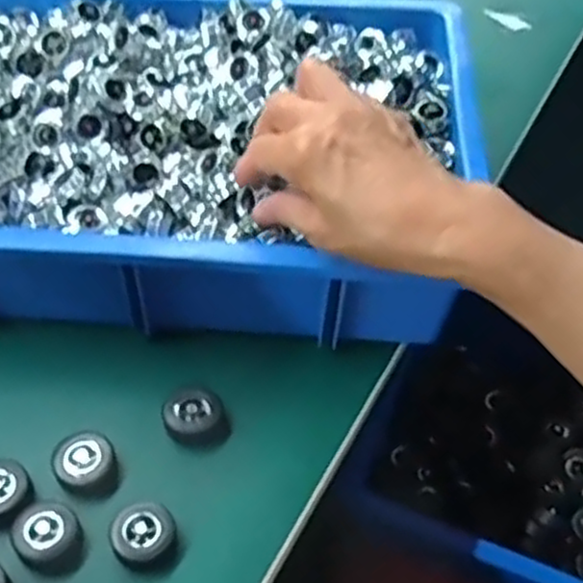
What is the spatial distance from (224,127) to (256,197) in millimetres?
77

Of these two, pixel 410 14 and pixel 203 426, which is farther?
pixel 410 14

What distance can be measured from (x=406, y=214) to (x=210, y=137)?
19.5 centimetres

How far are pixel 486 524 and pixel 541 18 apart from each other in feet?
1.667

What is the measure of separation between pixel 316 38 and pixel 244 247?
17.9 centimetres

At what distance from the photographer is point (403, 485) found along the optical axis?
2.299ft

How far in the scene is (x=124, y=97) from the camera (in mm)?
526

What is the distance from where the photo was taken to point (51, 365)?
49.0cm

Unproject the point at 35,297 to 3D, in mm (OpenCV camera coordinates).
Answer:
(-167, 4, 470)

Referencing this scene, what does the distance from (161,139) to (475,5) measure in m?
0.468

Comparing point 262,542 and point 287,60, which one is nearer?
point 262,542

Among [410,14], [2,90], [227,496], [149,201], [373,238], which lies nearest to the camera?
[373,238]

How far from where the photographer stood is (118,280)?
455mm

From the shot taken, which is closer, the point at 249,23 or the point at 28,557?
the point at 28,557

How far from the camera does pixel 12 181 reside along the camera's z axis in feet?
1.596

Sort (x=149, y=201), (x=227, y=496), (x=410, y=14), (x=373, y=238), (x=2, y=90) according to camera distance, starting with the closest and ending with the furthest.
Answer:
(x=373, y=238)
(x=227, y=496)
(x=149, y=201)
(x=2, y=90)
(x=410, y=14)

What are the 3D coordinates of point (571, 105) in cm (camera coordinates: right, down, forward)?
(66.4, -43.5, 184.2)

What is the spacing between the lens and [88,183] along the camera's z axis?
1.613 ft

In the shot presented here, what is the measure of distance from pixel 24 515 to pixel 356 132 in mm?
283

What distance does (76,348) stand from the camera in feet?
1.627

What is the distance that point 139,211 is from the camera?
47.7 cm

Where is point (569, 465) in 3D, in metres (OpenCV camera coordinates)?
(0.277, 0.174, 0.727)

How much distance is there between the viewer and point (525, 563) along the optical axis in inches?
23.34
